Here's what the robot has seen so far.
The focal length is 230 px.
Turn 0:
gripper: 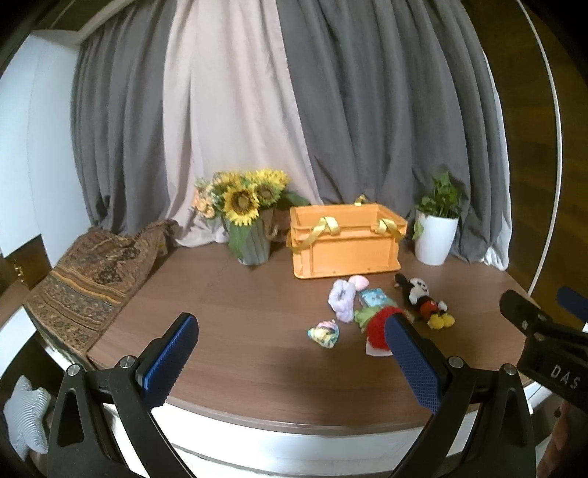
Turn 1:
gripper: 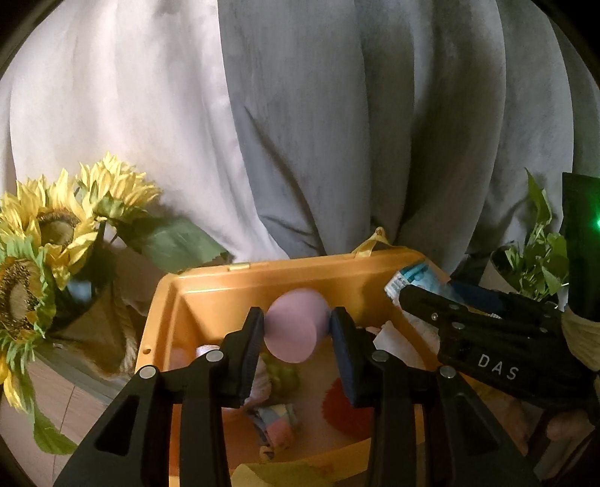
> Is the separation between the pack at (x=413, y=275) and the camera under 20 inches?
yes
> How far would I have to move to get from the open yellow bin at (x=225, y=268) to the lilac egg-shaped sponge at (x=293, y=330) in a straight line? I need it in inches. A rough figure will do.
about 5 inches
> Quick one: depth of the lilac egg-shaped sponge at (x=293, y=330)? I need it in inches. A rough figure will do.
about 5 inches
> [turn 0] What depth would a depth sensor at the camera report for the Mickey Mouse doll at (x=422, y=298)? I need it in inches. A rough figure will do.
about 16 inches
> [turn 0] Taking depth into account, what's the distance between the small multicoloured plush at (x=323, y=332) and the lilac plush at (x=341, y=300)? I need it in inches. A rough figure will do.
about 3 inches
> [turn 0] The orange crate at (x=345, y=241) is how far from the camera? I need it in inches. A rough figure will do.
about 21 inches
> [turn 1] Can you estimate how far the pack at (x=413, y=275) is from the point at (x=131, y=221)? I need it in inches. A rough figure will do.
about 10 inches
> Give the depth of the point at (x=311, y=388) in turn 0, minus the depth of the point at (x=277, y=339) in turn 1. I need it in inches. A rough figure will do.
7 inches
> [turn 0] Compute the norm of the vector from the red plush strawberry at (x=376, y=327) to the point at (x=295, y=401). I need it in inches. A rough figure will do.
about 7 inches
